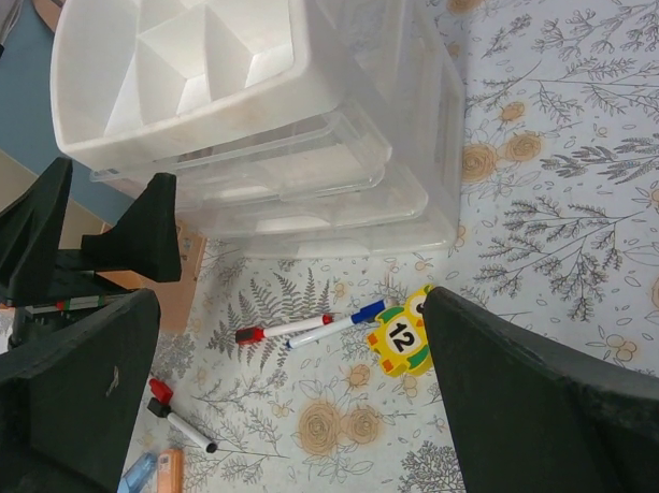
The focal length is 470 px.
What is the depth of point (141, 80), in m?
0.374
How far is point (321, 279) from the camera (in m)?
0.451
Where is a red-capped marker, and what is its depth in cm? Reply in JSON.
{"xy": [253, 334], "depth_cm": 45.8}
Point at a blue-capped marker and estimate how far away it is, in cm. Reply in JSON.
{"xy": [370, 310], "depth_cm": 39.6}
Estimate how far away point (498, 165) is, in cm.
39.4
